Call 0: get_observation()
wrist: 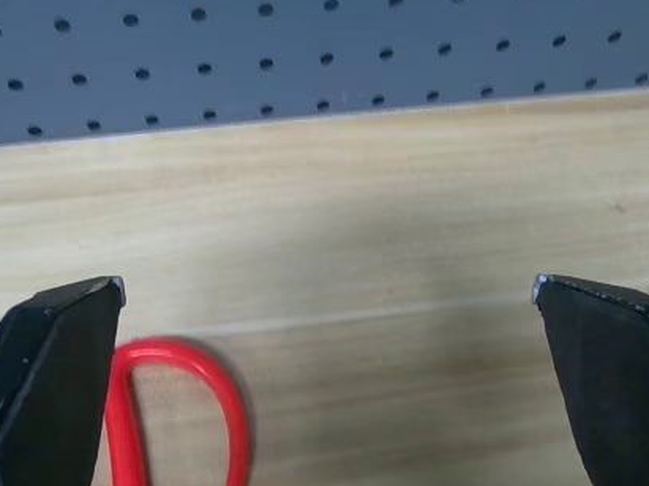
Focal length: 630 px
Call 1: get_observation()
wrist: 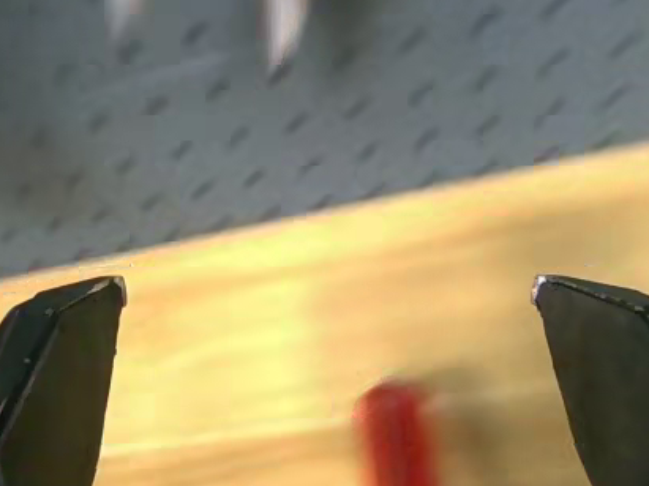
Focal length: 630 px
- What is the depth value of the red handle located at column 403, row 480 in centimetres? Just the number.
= 20.2
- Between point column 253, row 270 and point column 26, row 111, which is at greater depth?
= point column 253, row 270
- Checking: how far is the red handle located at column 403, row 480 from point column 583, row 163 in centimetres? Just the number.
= 15.7
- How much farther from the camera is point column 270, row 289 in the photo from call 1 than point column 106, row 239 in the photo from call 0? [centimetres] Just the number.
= 5.1
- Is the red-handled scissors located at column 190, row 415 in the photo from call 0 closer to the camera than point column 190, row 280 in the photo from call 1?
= yep
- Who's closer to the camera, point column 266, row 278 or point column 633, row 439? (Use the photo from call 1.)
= point column 633, row 439
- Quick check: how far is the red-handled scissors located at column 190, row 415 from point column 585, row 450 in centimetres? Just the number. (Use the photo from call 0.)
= 12.8
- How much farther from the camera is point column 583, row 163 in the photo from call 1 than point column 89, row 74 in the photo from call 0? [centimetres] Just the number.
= 4.3
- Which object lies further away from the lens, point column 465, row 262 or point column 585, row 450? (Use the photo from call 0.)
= point column 465, row 262
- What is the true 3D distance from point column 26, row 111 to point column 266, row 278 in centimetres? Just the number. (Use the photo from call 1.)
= 12.1
